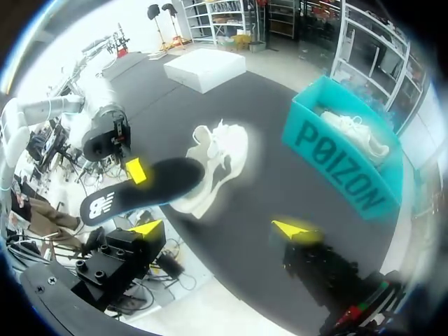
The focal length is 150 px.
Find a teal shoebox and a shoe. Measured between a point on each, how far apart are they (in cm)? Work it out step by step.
Teal shoebox: at (302, 131), depth ≈ 33.2 cm
Shoe: at (221, 148), depth ≈ 33.4 cm
Gap across the image ≈ 21.9 cm
Depth gap = 33.4 - 33.2 = 0.2 cm
Total distance = √(gap across the image² + depth gap²) = √(21.9² + 0.2²) = 21.9 cm
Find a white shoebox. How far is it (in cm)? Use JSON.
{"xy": [203, 69], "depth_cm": 52.9}
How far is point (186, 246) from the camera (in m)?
0.913
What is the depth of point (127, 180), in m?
0.222
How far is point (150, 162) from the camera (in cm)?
46.7
